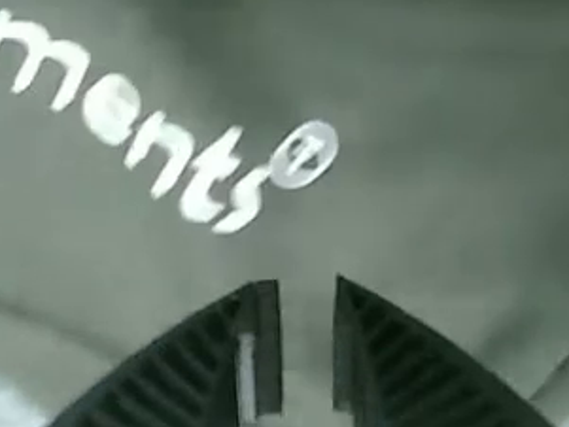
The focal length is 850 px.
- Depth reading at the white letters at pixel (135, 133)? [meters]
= 0.19
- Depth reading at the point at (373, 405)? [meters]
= 0.11
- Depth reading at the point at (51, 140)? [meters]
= 0.19
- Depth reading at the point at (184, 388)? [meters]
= 0.11
